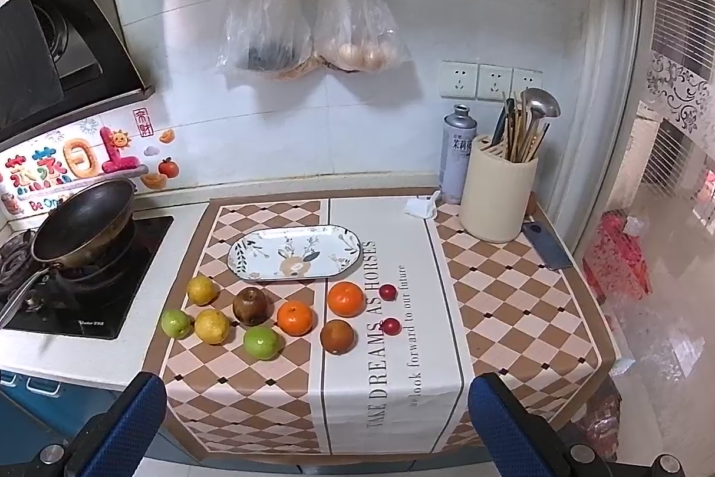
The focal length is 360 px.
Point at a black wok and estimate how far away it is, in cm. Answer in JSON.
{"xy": [82, 228], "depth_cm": 82.5}
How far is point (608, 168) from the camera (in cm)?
62.9
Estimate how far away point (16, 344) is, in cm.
66.0
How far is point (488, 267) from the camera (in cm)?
69.8
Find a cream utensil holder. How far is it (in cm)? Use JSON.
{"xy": [497, 188], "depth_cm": 65.6}
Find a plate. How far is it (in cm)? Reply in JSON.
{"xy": [288, 252], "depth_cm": 77.9}
